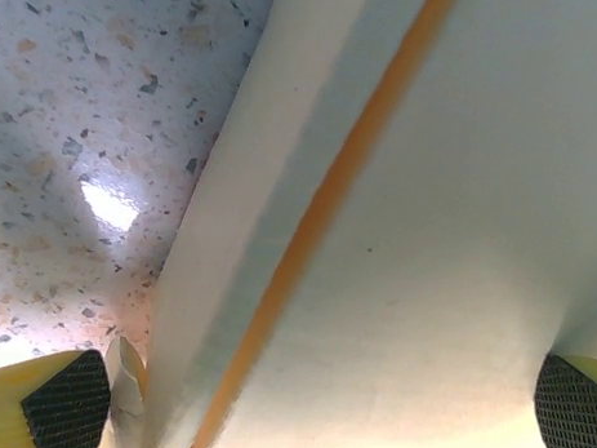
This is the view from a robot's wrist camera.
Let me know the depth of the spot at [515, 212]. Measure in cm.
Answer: 7.0 centimeters, roughly.
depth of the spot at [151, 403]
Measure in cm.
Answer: Close to 8.8 centimeters.
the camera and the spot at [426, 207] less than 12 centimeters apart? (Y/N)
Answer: Y
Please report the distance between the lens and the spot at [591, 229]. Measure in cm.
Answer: Depth: 7.6 centimeters.
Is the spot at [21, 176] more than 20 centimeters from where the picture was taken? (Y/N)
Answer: N
